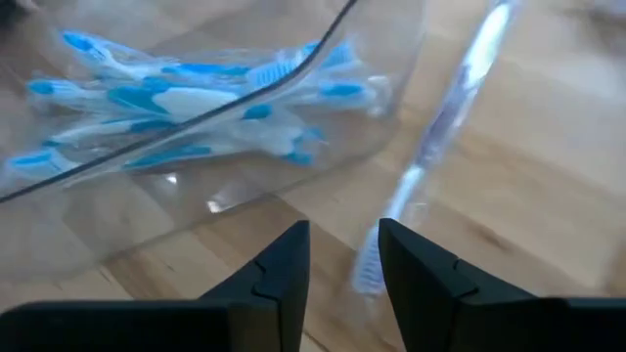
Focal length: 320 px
Point (424, 163) sits 15.8 cm from the camera.
The distance from the camera to the bin @ (177, 176) is 18.0 cm.
Depth comparison of the purple toothbrush @ (445, 132) and point (101, 74): the farther is point (101, 74).
For point (287, 70) versus point (274, 48), closer to the camera is point (287, 70).
